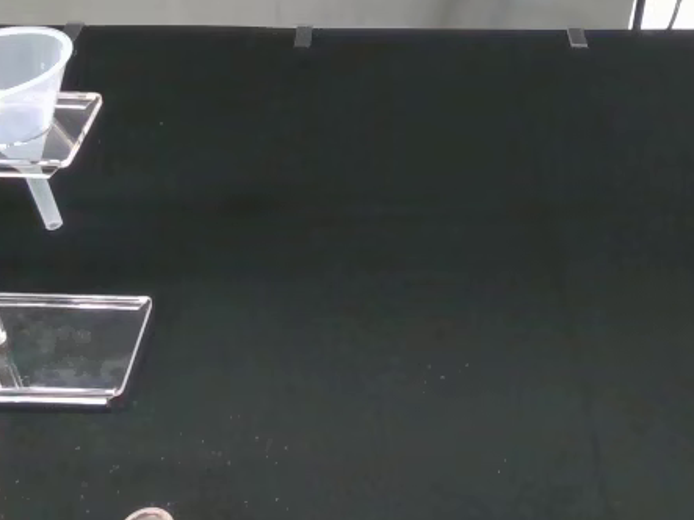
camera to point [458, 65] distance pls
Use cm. roughly 99.9cm
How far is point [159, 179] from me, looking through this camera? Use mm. roughly 848mm
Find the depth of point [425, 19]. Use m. roughly 1.456m
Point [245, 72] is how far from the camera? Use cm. roughly 98.7cm
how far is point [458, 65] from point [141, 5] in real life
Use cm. roughly 61.3cm
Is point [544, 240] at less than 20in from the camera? no
